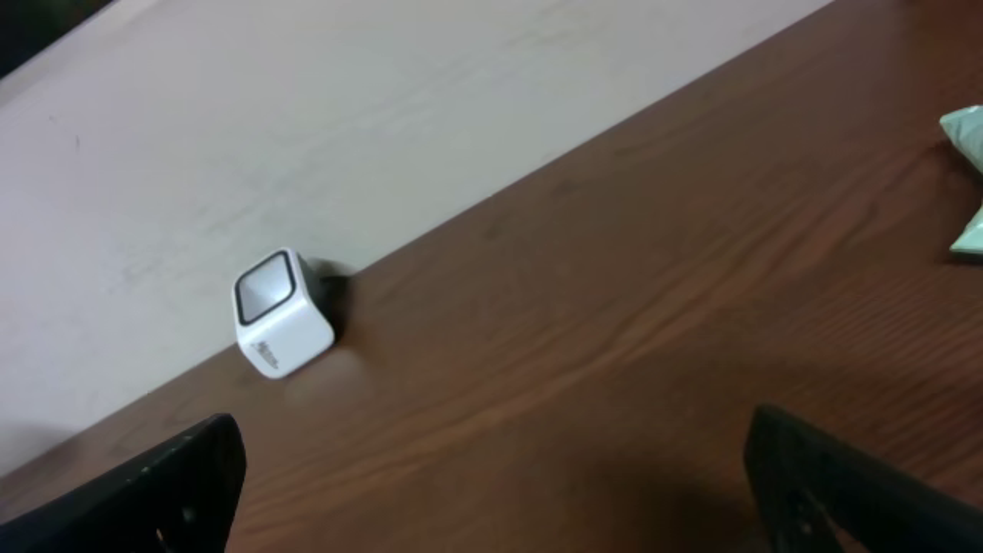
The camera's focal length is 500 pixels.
[request] Estimate the left/right move needed to align the gripper with the pale green packet at (963, 246). (Unit: inches)
[reply] Right: 9.5 inches.
[request] From this vantage point, how far off is the pale green packet at (963, 246), in inches?
[reply] Approximately 9.8 inches.
